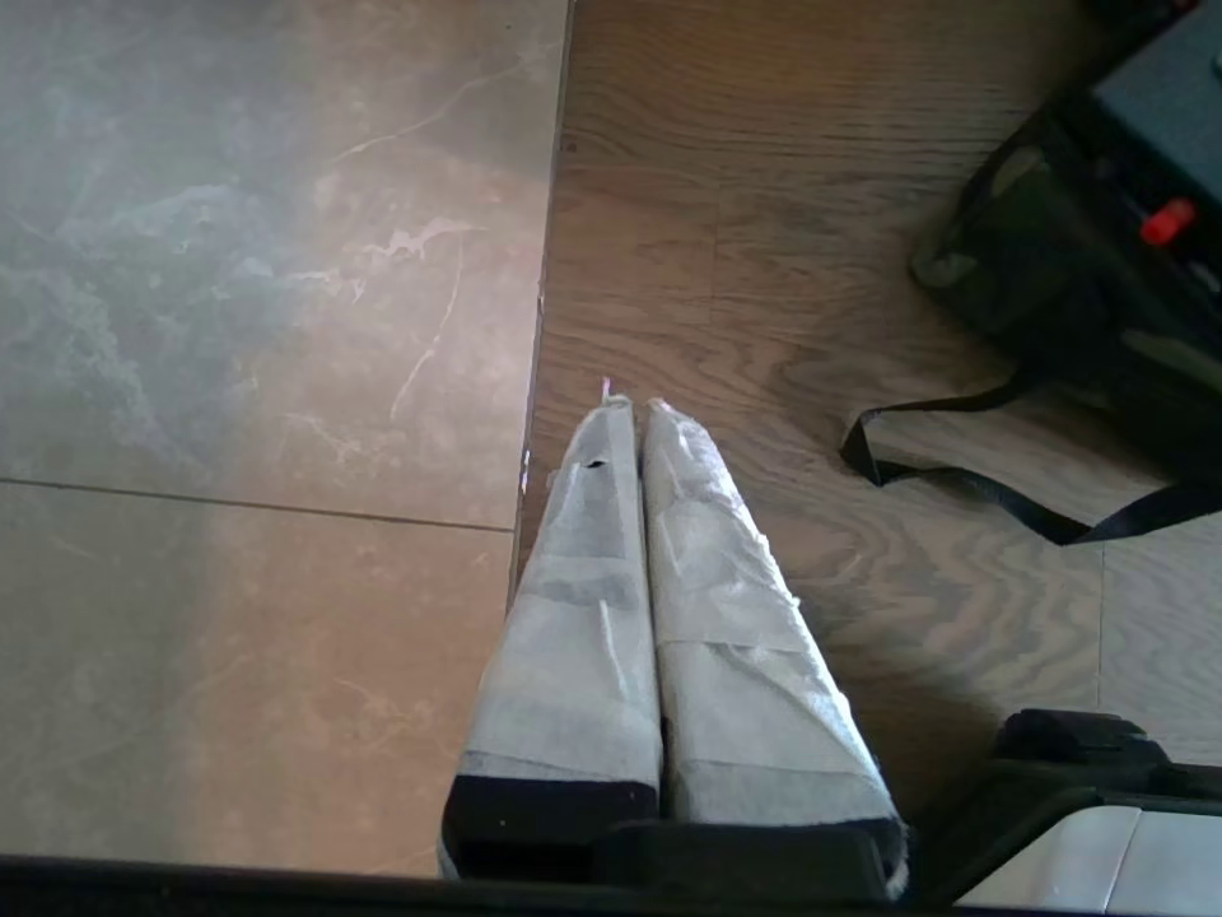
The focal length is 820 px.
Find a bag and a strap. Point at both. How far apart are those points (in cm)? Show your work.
Bag: pixel (1170, 313), depth ≈ 48.2 cm
Strap: pixel (1186, 501), depth ≈ 52.4 cm
Gap in the image plane ≈ 12.0 cm
Depth gap = 52.4 − 48.2 = 4.2 cm
Straight-line distance = √(gap in the image plane² + depth gap²) = √(12.0² + 4.2²) = 12.7 cm
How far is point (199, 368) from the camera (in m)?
0.590
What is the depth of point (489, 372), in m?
0.599
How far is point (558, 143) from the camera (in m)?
0.620
